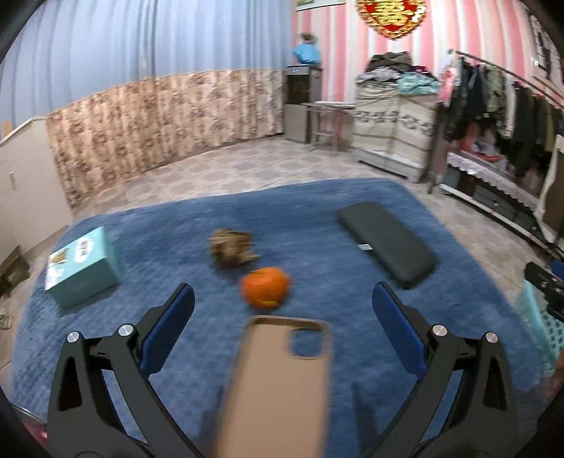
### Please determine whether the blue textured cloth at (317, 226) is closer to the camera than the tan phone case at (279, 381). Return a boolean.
false

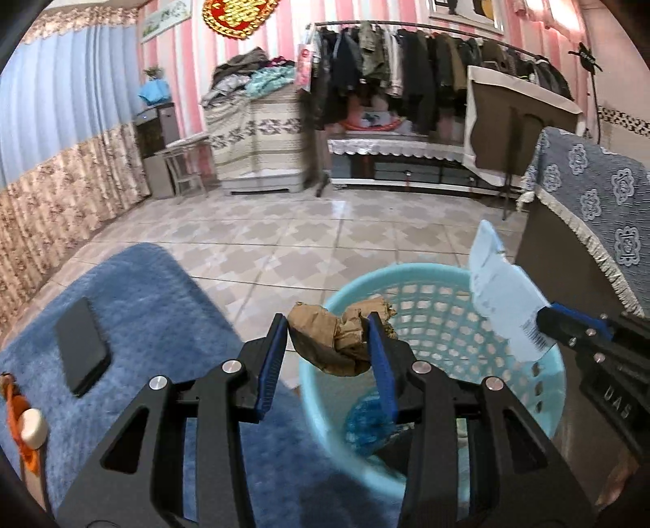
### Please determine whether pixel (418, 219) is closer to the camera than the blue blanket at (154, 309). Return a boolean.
false

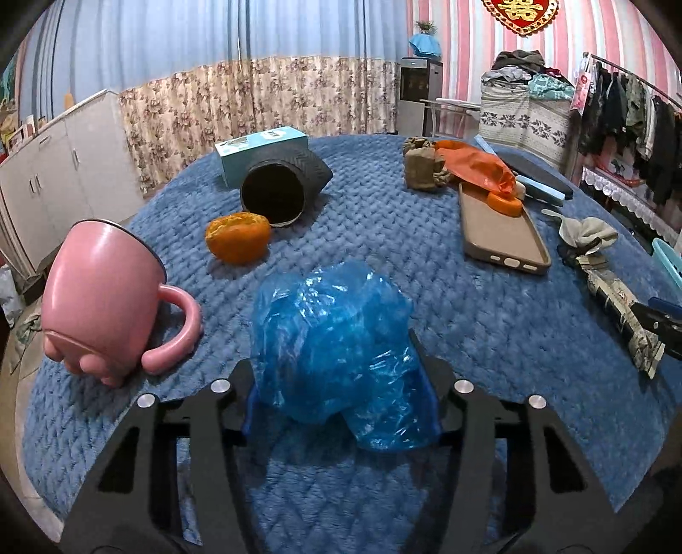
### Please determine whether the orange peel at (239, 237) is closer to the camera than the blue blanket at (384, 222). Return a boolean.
true

